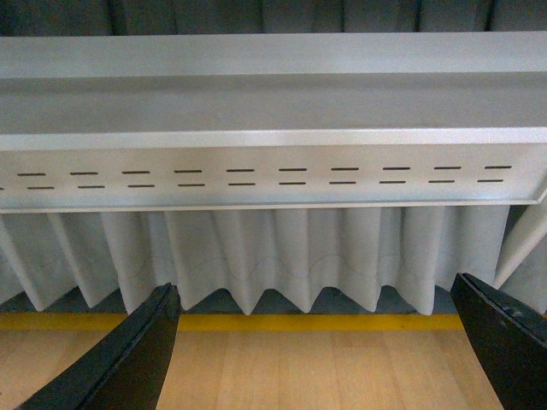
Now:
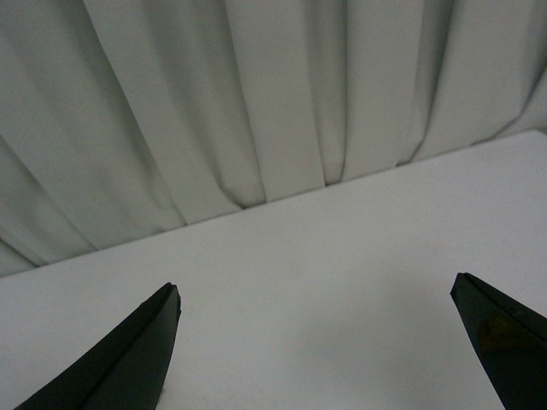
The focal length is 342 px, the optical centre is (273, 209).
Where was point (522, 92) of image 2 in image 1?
out of view
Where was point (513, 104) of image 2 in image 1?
out of view
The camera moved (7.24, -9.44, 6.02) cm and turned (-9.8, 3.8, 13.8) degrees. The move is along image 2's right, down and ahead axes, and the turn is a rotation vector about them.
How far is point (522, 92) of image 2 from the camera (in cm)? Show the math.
In image 1: out of view, so can't triangulate
Depth ~ 48.7 cm
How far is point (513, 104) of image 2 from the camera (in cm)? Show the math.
In image 1: out of view, so can't triangulate
Depth ~ 50.0 cm
